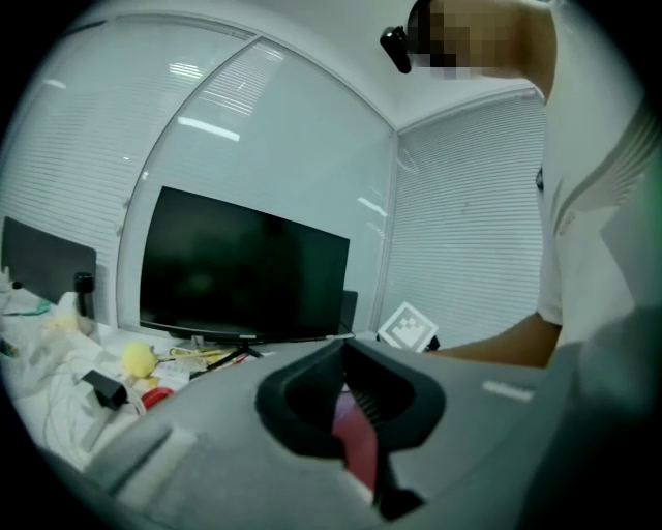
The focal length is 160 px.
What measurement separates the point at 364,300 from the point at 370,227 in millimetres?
476

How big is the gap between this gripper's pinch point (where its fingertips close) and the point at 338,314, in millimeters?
515

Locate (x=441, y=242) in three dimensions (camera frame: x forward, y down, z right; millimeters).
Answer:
(801, -120, 602)

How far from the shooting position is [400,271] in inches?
38.11

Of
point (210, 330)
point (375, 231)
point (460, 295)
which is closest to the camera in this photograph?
point (210, 330)

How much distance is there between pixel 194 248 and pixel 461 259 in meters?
1.10

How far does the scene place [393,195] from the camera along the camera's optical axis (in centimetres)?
107.2

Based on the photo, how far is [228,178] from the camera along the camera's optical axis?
49.0cm

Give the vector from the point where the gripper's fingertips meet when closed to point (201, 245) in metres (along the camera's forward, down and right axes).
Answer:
(0.227, -0.100, -0.368)

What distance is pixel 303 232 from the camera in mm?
512

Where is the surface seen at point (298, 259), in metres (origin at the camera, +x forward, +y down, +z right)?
(0.503, -0.014, -0.126)

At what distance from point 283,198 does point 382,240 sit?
0.70 meters

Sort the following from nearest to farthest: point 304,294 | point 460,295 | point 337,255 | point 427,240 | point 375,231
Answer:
point 304,294
point 337,255
point 460,295
point 427,240
point 375,231

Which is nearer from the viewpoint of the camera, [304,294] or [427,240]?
[304,294]

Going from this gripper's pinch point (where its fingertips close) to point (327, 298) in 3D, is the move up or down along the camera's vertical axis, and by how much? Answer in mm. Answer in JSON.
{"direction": "down", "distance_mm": 78}

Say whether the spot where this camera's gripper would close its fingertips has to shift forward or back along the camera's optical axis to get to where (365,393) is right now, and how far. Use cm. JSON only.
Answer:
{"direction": "back", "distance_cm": 2.8}

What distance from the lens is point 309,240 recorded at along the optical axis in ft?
1.72

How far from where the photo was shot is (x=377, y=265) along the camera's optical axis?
3.376ft

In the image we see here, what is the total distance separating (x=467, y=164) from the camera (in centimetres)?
69.5

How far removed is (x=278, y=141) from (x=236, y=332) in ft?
2.60

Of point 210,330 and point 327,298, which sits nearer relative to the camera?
point 210,330

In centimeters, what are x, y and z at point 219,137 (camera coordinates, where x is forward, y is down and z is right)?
(43.6, -50.8, -47.0)

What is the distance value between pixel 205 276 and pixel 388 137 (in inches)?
60.86

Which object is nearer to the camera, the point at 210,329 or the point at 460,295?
the point at 210,329

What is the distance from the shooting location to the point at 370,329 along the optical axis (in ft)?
3.38

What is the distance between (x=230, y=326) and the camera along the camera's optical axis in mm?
383

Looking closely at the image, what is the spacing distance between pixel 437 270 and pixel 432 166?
72.0 cm
